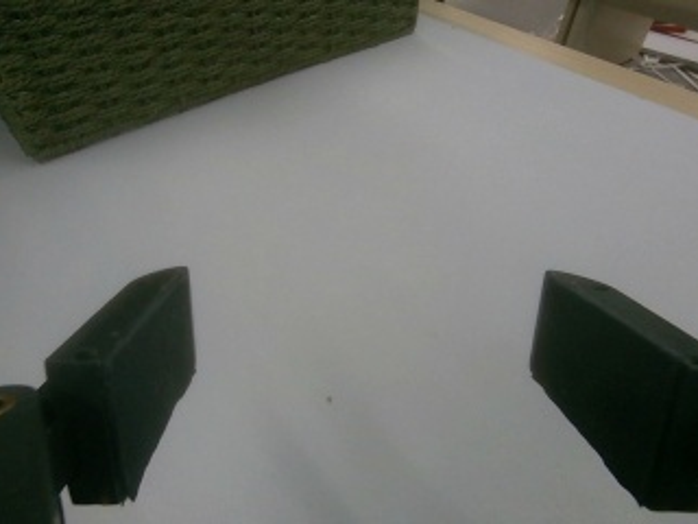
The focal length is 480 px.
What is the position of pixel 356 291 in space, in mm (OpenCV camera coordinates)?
(4, 15, 247)

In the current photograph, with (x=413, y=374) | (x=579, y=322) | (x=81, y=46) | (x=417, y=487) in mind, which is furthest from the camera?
(x=81, y=46)

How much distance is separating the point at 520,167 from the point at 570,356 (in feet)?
0.852

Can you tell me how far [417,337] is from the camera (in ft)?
0.750

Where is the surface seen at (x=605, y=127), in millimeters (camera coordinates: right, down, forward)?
(190, -100, 364)

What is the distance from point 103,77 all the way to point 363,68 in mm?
218

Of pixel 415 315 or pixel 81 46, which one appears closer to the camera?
pixel 415 315

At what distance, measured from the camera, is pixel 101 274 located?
0.250m

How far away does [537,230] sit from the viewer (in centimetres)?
28.4

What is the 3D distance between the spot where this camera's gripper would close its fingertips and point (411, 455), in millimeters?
107

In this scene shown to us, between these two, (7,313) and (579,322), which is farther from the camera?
(7,313)

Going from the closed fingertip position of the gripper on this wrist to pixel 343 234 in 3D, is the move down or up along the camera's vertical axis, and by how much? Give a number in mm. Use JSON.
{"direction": "up", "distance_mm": 22}

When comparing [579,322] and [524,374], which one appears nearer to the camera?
[579,322]

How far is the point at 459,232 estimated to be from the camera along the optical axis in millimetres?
280

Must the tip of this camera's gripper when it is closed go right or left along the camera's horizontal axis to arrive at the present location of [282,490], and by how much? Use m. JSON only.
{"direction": "left", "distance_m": 0.027}

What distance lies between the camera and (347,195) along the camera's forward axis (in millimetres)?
301

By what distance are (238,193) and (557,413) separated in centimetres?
21.4

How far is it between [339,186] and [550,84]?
0.229 m

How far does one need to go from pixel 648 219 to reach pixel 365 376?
0.203 m

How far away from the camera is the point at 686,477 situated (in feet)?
0.240

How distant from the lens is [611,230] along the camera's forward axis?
0.937 ft

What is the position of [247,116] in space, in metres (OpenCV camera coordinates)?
(-0.079, -0.113, 0.365)

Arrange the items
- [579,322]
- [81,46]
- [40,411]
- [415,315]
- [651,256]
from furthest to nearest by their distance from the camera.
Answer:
[81,46] > [651,256] > [415,315] > [579,322] > [40,411]

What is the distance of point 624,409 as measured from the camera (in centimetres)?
7.9

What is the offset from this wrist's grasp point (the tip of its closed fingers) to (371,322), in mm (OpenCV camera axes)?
(9, 23, 121)

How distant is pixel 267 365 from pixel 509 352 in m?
0.112

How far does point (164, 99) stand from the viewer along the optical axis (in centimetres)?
35.2
